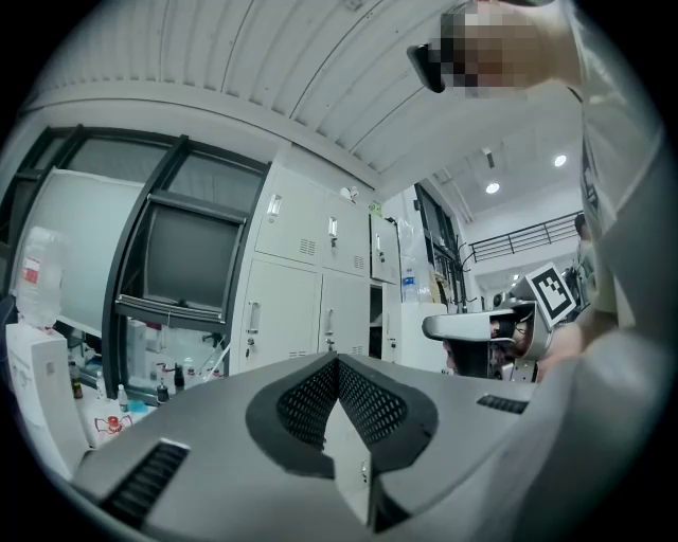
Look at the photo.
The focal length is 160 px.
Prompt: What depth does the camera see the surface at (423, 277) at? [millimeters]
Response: 1047 mm

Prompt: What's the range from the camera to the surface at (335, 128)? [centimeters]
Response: 125.3 cm

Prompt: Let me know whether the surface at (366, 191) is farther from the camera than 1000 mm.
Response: yep

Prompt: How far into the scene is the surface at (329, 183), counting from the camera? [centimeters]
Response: 146.1 cm

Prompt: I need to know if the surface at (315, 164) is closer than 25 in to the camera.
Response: nope

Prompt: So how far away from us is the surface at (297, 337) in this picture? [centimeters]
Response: 54.8 cm

